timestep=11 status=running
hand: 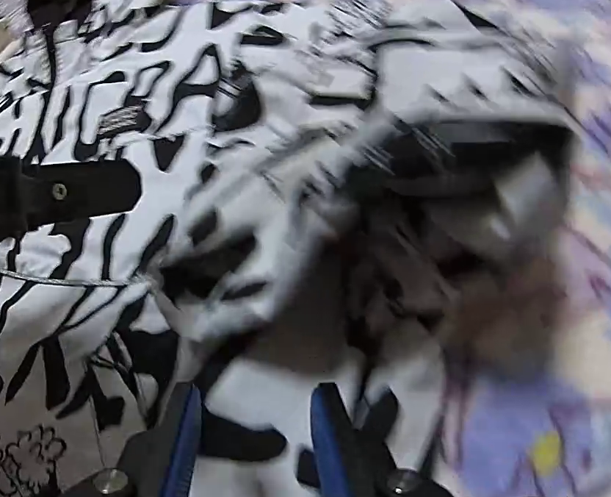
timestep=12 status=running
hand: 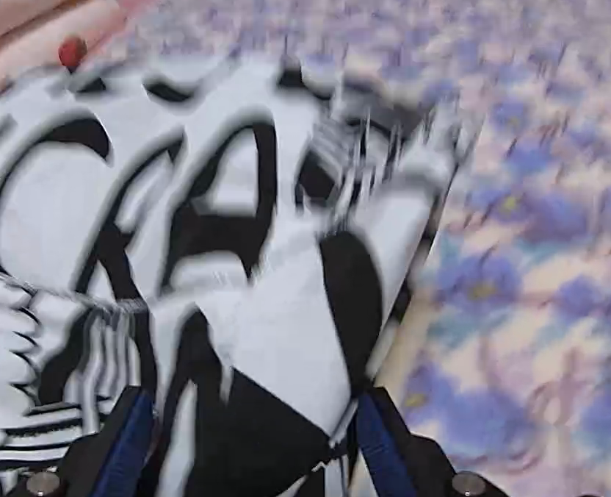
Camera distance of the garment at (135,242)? 16.9 cm
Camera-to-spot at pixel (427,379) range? 24.7 cm
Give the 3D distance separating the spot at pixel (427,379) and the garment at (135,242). 17.6 cm
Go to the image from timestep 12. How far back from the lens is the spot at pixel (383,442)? 9.4 cm
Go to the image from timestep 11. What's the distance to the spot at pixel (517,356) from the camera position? 15.6 cm
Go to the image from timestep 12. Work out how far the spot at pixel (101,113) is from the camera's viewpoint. 20.9 cm
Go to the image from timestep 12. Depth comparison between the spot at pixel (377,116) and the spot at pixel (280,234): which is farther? the spot at pixel (377,116)
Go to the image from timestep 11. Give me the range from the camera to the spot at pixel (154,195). 25.3 cm
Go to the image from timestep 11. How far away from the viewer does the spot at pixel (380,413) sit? 14.5 cm
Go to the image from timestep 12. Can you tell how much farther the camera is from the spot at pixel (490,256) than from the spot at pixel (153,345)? 15.1 cm
